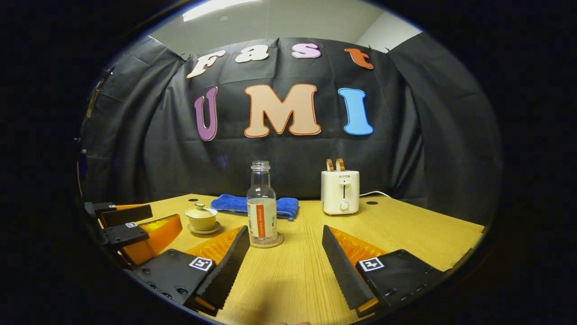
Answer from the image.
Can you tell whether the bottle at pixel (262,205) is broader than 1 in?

Yes.

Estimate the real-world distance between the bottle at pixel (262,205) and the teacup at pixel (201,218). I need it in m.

It comes to 0.171 m.

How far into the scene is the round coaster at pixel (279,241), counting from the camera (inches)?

The round coaster at pixel (279,241) sits about 11.9 in away.

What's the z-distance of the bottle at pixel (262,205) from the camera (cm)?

Roughly 27.9 cm.

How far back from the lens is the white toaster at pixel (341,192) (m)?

Approximately 0.478 m.

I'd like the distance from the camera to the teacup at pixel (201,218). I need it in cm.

The camera is 28.8 cm from the teacup at pixel (201,218).

